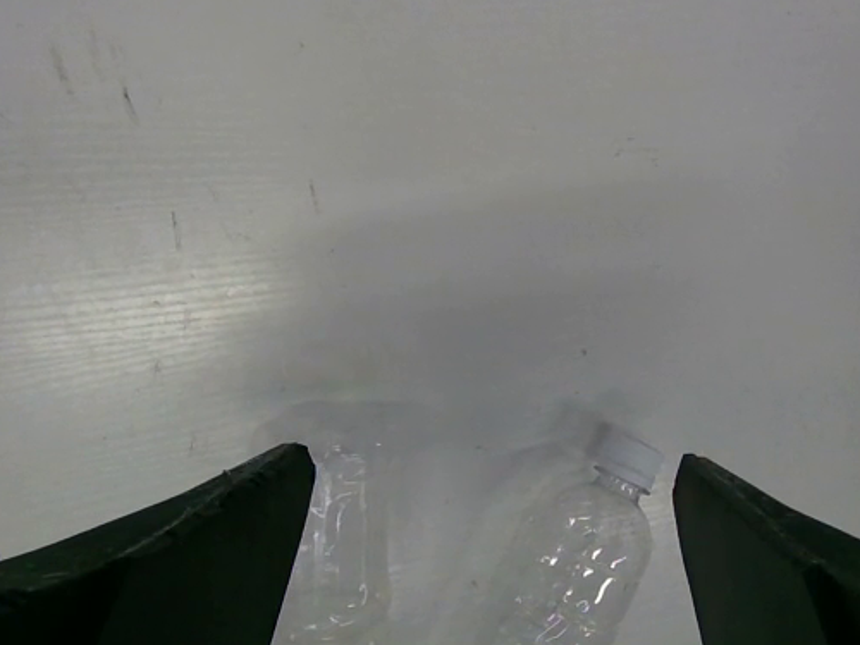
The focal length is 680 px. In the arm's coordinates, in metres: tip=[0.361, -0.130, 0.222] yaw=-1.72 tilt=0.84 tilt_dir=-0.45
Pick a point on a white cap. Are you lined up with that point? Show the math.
White cap: pixel (623, 456)
Spot straight below the gripper: (384, 384)
Gap right in the image ≈ 0.134 m
Gap up in the image ≈ -0.044 m
Image right, in the arm's axes = (cos(yaw), sin(yaw)) = (cos(-1.72), sin(-1.72)) = (-0.149, -0.989)
Image up, in the arm's axes = (-sin(yaw), cos(yaw)) = (0.989, -0.149)
Move = gap right × image right + gap up × image up = 0.134 × (-0.149, -0.989) + (-0.044) × (0.989, -0.149) = (-0.063, -0.126) m
New position = tip + move = (0.361, -0.130) + (-0.063, -0.126) = (0.298, -0.256) m
Length of the move = √((-0.063)² + (-0.126)²) = 0.141 m
Lined up (within 0.02 m)? 0.141 ≥ 0.02, so no
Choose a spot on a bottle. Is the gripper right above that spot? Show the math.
Bottle: pixel (580, 552)
Spot straight below the gripper: (384, 384)
Gap right in the image ≈ 0.110 m
Gap up in the image ≈ -0.099 m
Image right, in the arm's axes = (cos(yaw), sin(yaw)) = (cos(-1.72), sin(-1.72)) = (-0.149, -0.989)
Image up, in the arm's axes = (-sin(yaw), cos(yaw)) = (0.989, -0.149)
Move = gap right × image right + gap up × image up = 0.110 × (-0.149, -0.989) + (-0.099) × (0.989, -0.149) = (-0.114, -0.094) m
New position = tip + move = (0.361, -0.130) + (-0.114, -0.094) = (0.247, -0.224) m
Length of the move = √((-0.114)² + (-0.094)²) = 0.148 m
Lined up (within 0.02 m)? 0.148 ≥ 0.02, so no
